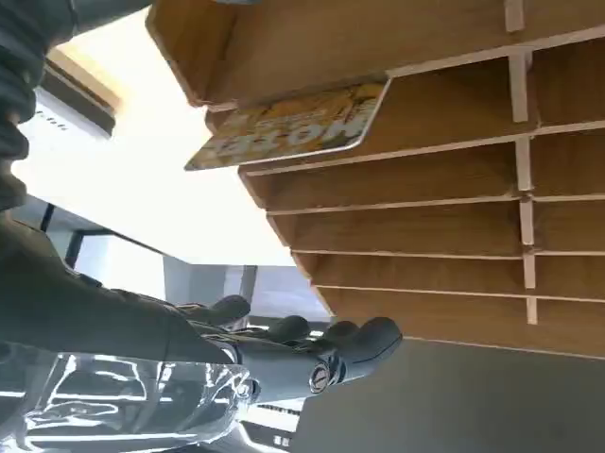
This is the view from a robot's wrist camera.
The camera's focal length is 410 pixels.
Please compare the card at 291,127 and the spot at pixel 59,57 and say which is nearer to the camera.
The card at 291,127.
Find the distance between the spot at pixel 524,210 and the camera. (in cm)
Around 13.0cm.
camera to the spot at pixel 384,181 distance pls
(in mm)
Around 153mm.
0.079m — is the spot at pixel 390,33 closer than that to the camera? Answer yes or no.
No.
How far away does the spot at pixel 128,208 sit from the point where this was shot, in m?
Around 0.518m.
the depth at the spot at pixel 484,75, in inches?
Around 4.9in.
